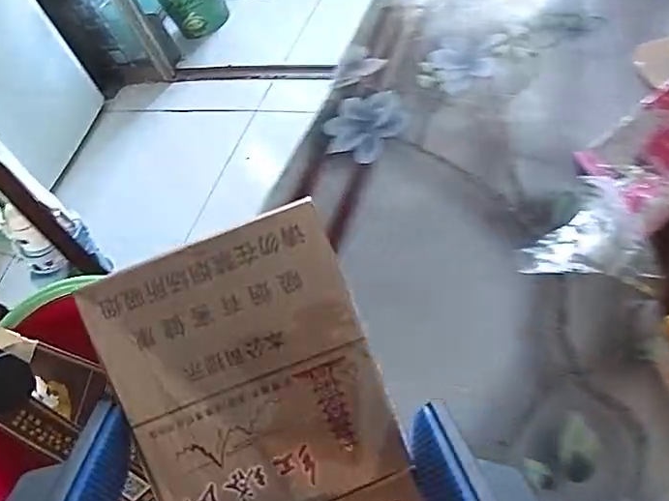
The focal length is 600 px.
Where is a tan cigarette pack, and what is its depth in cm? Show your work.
Pixel: (229, 347)
Edge pixels: (151, 477), (382, 385)
Apparent size = sqrt((382 - 151)**2 + (477 - 385)**2) = 249 px
True size ~ 5.1 cm
Depth = focal length * true size / apparent size = 600 * 5.1 / 249 = 12.3 cm
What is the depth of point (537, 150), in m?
0.34
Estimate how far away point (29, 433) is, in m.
0.20
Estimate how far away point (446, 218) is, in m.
0.34
